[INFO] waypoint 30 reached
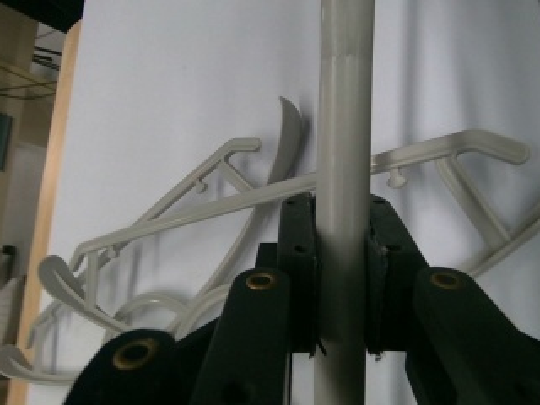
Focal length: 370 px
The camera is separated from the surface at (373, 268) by 8.3 cm.
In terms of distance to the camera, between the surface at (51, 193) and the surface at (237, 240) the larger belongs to the surface at (51, 193).
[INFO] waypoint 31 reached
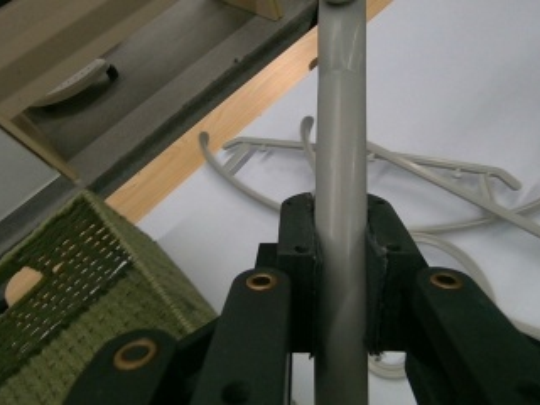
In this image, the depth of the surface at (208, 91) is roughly 155.5 cm.
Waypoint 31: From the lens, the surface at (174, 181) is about 51.1 cm away.
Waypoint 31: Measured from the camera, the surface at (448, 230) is 34.7 cm away.
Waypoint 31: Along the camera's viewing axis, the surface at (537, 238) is 32.5 cm out.
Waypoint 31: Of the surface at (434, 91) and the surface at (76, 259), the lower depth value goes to the surface at (76, 259).
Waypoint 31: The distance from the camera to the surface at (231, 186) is 45.9 cm.
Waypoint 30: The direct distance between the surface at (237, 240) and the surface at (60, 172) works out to 31.9 cm.
